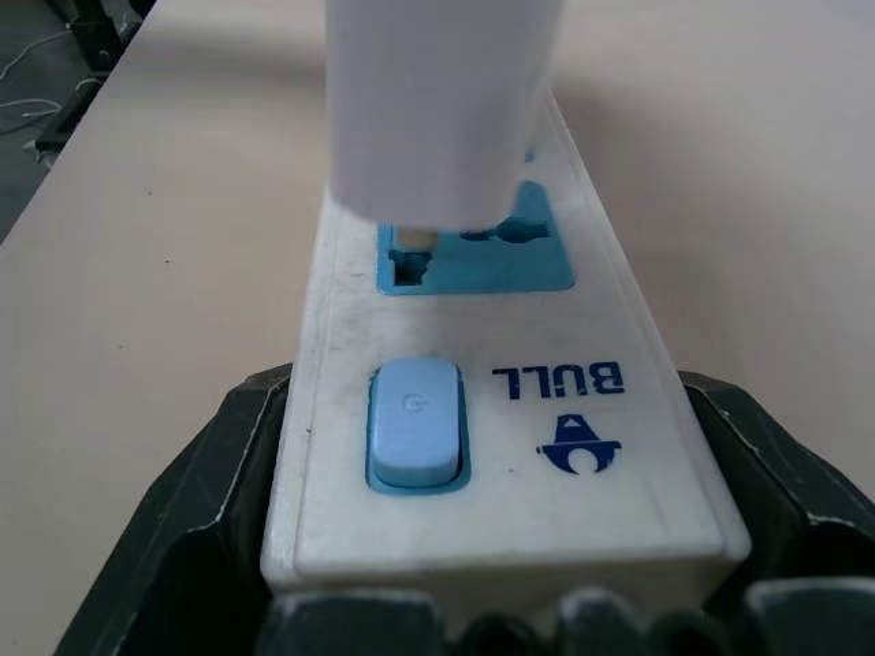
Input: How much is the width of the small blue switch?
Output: 1 centimetre
